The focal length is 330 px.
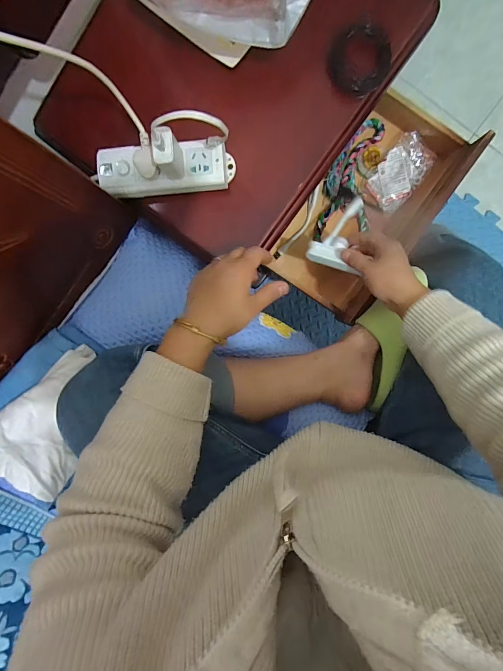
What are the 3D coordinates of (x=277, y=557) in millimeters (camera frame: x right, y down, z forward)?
(14, 121, 182)

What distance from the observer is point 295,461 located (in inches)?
14.28

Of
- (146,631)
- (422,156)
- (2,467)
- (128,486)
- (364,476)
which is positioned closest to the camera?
(146,631)

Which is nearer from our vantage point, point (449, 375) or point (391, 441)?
point (449, 375)

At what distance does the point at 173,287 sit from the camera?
1.556 feet

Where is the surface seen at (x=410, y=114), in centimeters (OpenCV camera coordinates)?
(27.2, -37.9, 57.2)

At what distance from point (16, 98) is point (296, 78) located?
0.37 metres

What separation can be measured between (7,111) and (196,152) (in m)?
0.25

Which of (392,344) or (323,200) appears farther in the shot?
(323,200)

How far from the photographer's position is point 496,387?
0.30m

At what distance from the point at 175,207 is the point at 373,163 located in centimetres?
37.8

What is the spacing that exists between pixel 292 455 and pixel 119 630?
214 millimetres

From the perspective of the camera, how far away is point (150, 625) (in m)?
0.20

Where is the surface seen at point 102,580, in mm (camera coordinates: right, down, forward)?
(-108, 178, 242)

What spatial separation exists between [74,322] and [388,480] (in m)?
0.45

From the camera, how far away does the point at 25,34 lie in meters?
0.34

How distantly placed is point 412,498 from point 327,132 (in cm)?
47.2

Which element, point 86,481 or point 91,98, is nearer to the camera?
point 86,481

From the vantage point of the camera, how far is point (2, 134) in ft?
0.96

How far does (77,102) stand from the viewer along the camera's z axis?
0.46 m

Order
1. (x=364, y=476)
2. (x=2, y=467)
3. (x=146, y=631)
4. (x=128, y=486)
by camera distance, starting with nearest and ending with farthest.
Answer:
1. (x=146, y=631)
2. (x=364, y=476)
3. (x=128, y=486)
4. (x=2, y=467)

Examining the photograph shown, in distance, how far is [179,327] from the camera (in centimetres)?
33.3

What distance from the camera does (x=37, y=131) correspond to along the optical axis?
1.596ft
